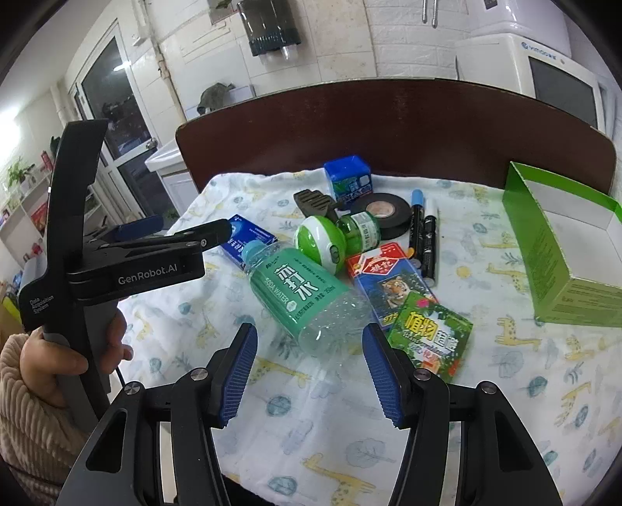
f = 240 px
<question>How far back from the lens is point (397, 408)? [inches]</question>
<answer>That's 2.7 in.</answer>
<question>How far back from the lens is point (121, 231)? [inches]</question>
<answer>That's 6.8 in.</answer>
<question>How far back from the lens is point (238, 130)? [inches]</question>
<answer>That's 13.9 in.</answer>
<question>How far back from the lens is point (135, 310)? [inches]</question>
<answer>That's 10.8 in.</answer>
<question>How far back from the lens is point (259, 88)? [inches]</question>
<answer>That's 28.0 in.</answer>
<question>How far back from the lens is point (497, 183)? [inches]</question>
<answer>That's 10.0 in.</answer>
